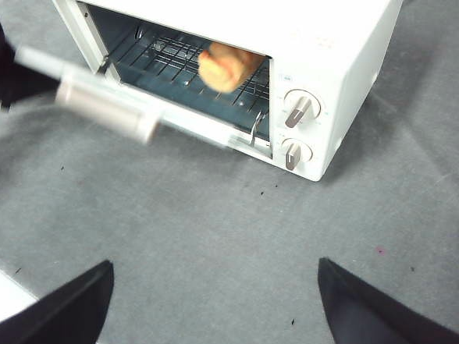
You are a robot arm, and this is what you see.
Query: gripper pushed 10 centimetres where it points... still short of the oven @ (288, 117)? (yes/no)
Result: yes
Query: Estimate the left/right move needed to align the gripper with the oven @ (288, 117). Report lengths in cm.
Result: right: 6.9 centimetres
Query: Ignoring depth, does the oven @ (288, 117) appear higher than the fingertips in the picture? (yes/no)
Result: yes
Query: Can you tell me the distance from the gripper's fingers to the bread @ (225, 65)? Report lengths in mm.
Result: 306 millimetres
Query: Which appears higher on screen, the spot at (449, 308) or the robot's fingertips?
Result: the robot's fingertips
